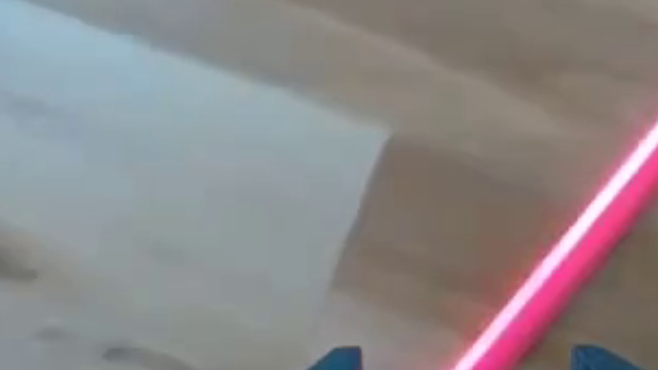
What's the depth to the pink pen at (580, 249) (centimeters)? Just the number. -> 12.9
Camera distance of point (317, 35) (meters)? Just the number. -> 0.148
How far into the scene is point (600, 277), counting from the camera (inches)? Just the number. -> 5.0
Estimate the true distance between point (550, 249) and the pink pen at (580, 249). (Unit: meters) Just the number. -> 0.006
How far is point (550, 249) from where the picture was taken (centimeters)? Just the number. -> 13.0
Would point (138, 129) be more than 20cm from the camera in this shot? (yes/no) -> no
